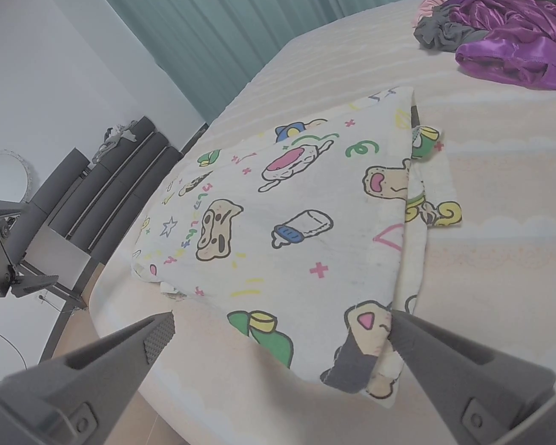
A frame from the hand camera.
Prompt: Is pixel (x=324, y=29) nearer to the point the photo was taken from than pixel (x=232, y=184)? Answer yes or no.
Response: No

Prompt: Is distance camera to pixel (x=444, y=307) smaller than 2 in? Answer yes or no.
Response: No

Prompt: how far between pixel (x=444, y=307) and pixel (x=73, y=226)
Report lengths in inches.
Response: 74.0

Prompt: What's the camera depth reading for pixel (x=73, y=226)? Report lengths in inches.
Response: 47.2

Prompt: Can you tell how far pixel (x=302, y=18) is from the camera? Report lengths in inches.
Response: 43.7

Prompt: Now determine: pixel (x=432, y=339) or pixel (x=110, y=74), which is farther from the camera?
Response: pixel (x=110, y=74)

